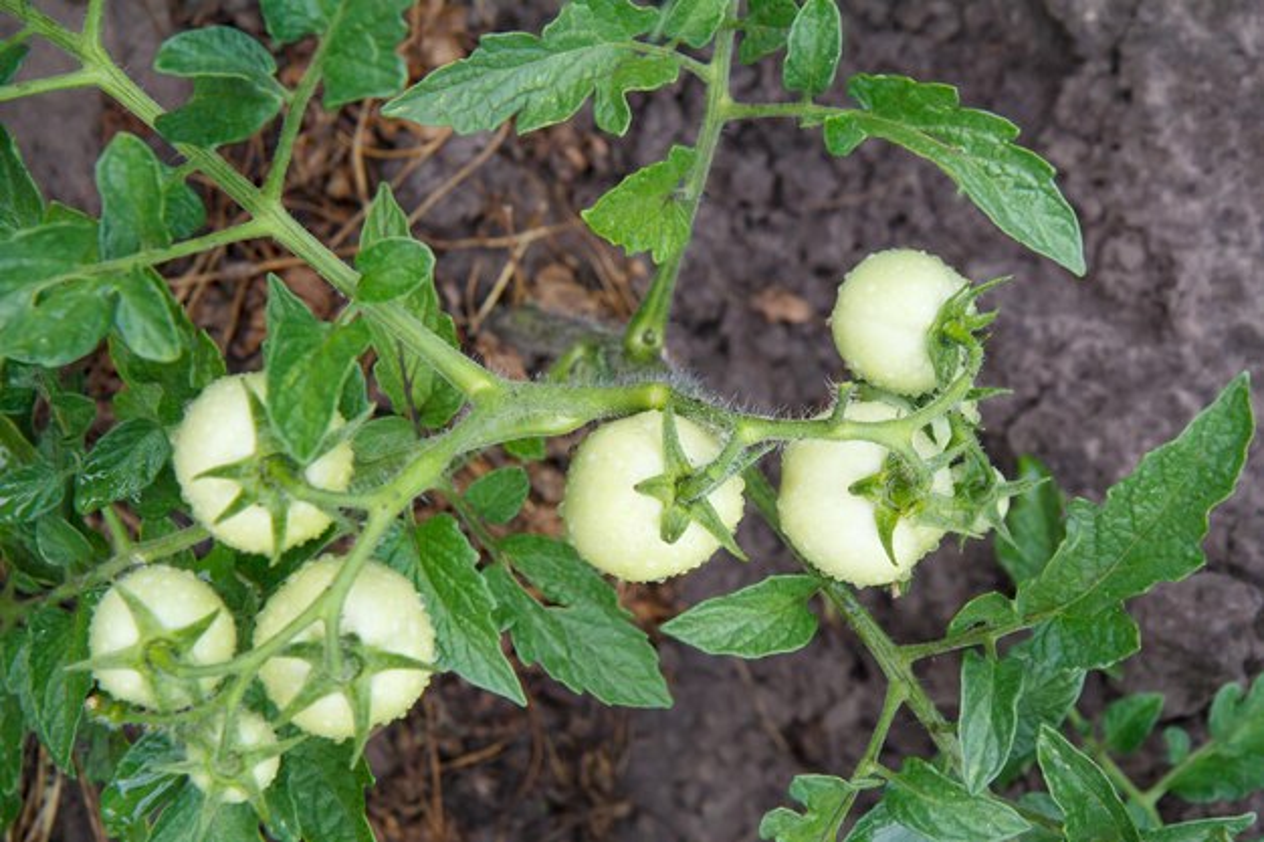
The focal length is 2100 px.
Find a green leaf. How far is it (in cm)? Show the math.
Location: (972, 160)
Opposite edges: (857, 75), (1083, 243)
Size in pixels = √((1083 − 857)² + (243 − 75)²) = 282 px
True size ≈ 6.8 cm
Depth = focal length × true size ÷ size in pixels = 2100 × 6.8 ÷ 282 = 50.6 cm
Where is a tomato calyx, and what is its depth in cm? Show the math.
Location: (346, 679)
Opposite edges: (281, 709), (437, 669)
Size in pixels = √((437 − 281)² + (709 − 669)²) = 161 px
True size ≈ 3.4 cm
Depth = focal length × true size ÷ size in pixels = 2100 × 3.4 ÷ 161 = 44.3 cm
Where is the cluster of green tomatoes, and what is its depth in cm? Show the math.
Location: (598, 509)
Opposite edges: (97, 671), (970, 404)
Size in pixels = √((970 − 97)² + (671 − 404)²) = 913 px
True size ≈ 21.0 cm
Depth = focal length × true size ÷ size in pixels = 2100 × 21.0 ÷ 913 = 48.3 cm
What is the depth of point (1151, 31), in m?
0.713
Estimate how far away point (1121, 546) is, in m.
0.520
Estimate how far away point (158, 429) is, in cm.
52.0
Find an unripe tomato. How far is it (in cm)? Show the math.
Location: (360, 620)
Opposite edges: (269, 693), (420, 600)
Size in pixels = √((420 − 269)² + (693 − 600)²) = 177 px
True size ≈ 4.0 cm
Depth = focal length × true size ÷ size in pixels = 2100 × 4.0 ÷ 177 = 47.5 cm
